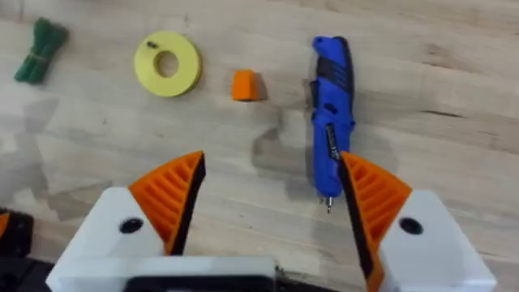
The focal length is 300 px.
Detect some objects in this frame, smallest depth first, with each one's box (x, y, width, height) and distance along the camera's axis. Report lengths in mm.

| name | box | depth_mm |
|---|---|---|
| orange block | [232, 70, 25, 31] | 337 |
| blue electric screwdriver | [311, 36, 44, 177] | 370 |
| yellow tape roll | [134, 31, 67, 66] | 407 |
| green wire bundle | [15, 18, 53, 66] | 412 |

